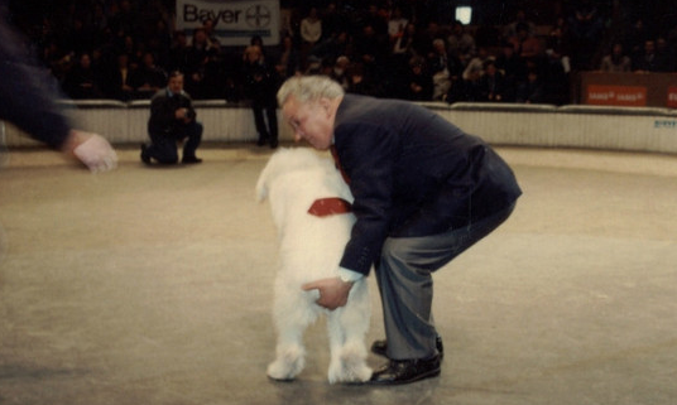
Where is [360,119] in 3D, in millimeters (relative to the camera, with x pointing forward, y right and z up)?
(4763, 105, 396)

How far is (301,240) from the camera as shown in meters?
4.84

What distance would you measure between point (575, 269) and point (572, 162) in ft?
21.4

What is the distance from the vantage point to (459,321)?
6.30 metres

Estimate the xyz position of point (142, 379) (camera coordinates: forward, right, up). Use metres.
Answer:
(5.21, -1.02, -0.92)

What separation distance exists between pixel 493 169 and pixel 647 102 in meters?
13.2

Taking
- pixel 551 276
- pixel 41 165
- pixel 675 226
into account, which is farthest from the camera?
pixel 41 165

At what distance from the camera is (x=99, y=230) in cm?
915

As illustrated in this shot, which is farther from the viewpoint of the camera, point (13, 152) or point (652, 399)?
point (13, 152)

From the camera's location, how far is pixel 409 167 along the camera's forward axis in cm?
494

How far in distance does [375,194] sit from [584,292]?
2.82 metres

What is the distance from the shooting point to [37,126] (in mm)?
4027

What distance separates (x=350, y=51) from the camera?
1809 centimetres

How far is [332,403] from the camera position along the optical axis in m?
4.85

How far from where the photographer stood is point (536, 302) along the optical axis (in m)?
6.72

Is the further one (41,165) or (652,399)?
(41,165)

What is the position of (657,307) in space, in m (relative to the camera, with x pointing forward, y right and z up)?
(6.60, 2.10, -0.69)

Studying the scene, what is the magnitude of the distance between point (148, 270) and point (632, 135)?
9280 millimetres

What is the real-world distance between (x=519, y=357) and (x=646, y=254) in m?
3.07

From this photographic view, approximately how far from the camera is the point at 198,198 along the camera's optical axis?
1090 centimetres

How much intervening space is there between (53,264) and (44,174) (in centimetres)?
506

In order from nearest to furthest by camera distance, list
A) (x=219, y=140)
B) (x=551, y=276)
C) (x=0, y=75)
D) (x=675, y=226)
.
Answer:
(x=0, y=75) < (x=551, y=276) < (x=675, y=226) < (x=219, y=140)

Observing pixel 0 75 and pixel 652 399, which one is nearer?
pixel 0 75
